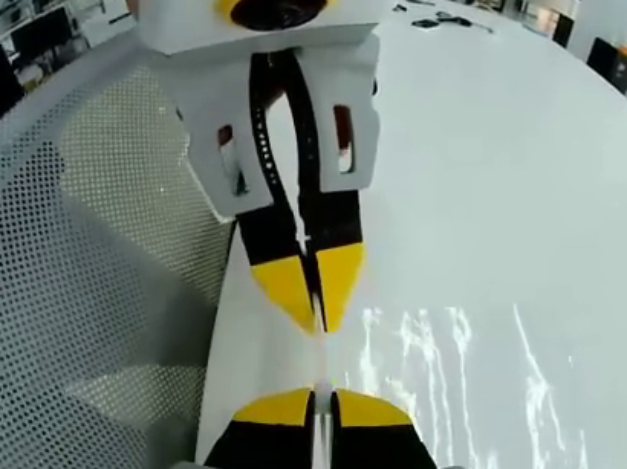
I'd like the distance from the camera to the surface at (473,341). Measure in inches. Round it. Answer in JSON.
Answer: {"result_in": 7}
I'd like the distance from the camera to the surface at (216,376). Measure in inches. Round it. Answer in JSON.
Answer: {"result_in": 7}
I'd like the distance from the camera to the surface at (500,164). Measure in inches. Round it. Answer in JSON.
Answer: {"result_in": 12}
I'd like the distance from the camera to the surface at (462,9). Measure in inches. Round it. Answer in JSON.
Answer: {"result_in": 41}
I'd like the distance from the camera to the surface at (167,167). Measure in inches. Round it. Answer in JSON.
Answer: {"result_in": 9}
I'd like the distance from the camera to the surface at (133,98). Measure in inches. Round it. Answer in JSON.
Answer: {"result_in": 8}
